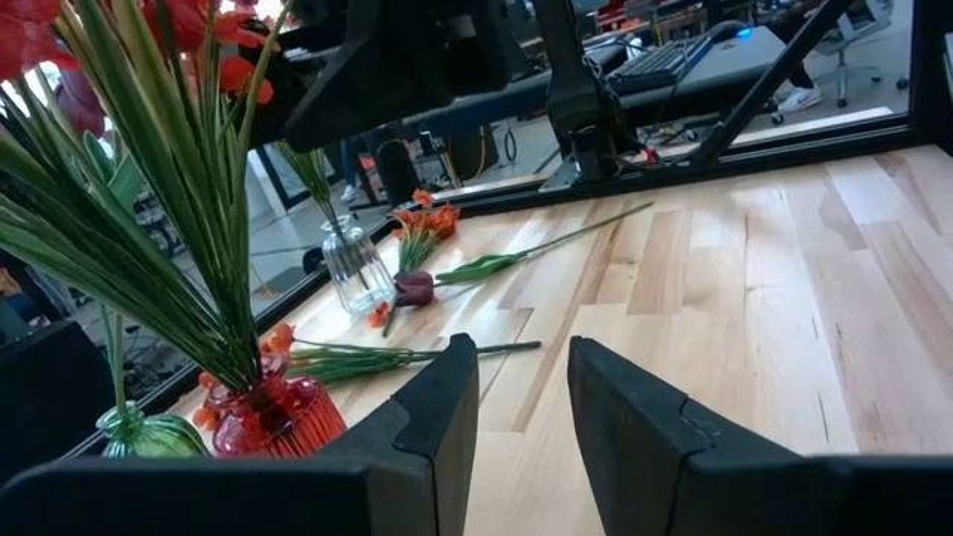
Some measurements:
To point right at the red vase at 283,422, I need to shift 9.7 centimeters left and 7.8 centimeters down.
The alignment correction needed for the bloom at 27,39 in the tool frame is 14.4 centimeters left and 7.2 centimeters up.
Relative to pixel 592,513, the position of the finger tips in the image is higher.
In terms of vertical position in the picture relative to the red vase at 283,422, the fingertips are further up.
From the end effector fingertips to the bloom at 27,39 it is 17.1 centimeters.
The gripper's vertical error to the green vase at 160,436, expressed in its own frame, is 17.7 centimeters down.
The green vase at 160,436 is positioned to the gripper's left.
